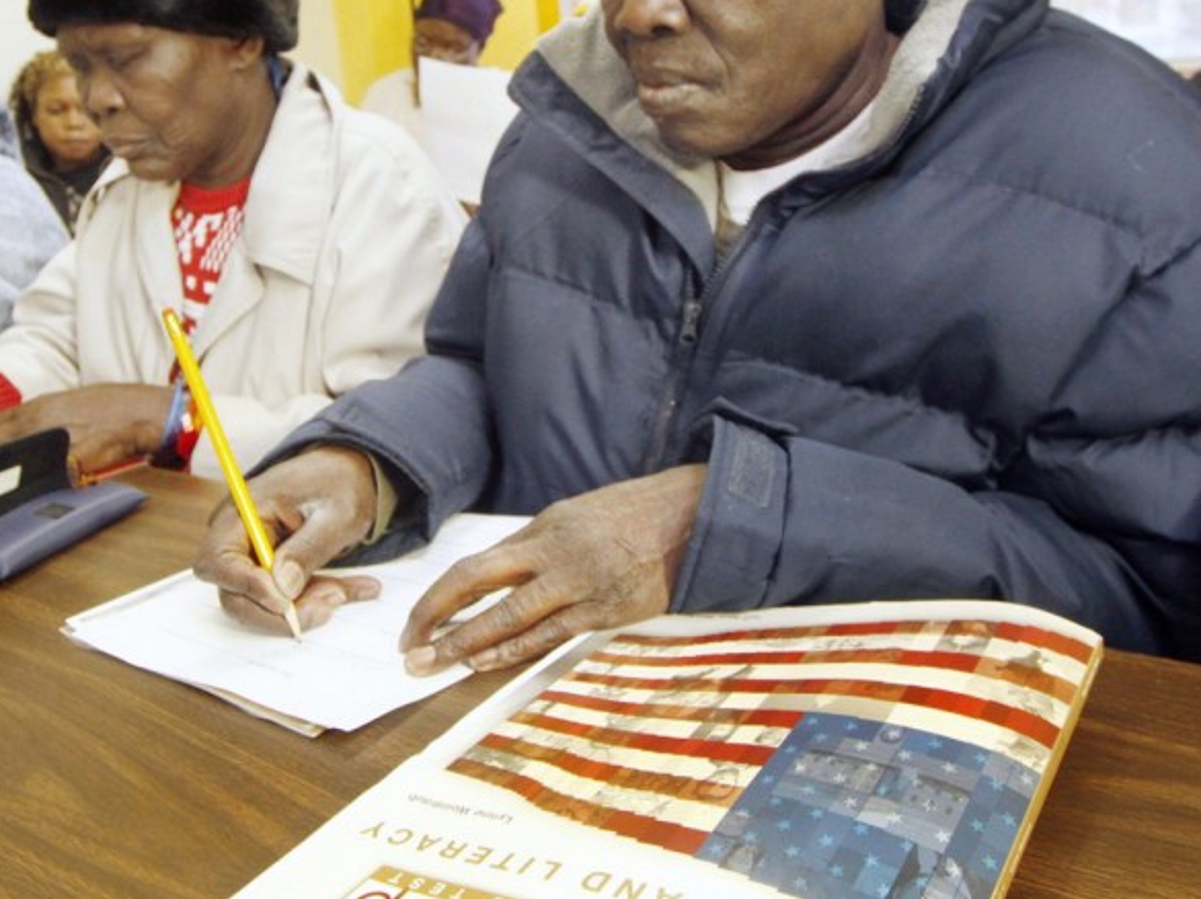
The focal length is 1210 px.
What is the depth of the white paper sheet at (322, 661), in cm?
74.6
